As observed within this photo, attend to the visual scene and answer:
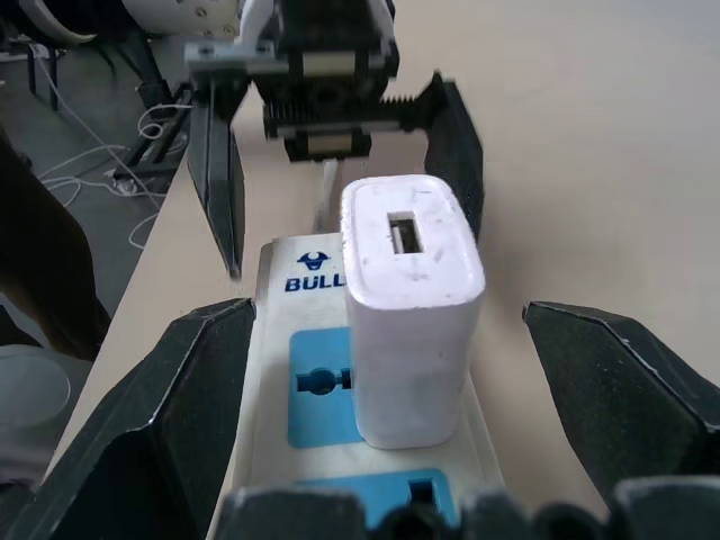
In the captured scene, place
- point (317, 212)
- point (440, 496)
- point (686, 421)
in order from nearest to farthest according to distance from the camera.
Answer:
point (686, 421)
point (440, 496)
point (317, 212)

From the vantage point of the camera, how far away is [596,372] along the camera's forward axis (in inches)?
3.04

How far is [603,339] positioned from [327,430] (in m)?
0.058

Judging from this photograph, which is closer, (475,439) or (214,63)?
(475,439)

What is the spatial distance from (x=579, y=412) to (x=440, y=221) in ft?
0.145

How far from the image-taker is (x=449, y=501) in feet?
0.289

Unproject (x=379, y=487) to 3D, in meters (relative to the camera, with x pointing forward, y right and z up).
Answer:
(0.090, 0.005, -0.044)

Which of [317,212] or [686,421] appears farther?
[317,212]

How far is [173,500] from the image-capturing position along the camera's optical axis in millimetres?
63

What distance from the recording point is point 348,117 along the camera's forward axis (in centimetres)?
16.4

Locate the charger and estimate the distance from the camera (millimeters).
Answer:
(411, 305), 72 millimeters

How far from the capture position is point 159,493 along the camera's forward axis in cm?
6.2

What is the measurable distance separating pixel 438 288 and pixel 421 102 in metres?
0.111

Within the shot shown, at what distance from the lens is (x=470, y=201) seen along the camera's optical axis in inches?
5.24

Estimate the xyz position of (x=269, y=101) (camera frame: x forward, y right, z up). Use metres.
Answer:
(0.159, -0.030, 0.060)

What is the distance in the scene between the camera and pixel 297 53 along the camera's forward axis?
5.68 inches

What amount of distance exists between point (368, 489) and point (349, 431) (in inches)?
0.50

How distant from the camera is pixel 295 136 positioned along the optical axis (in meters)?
0.166
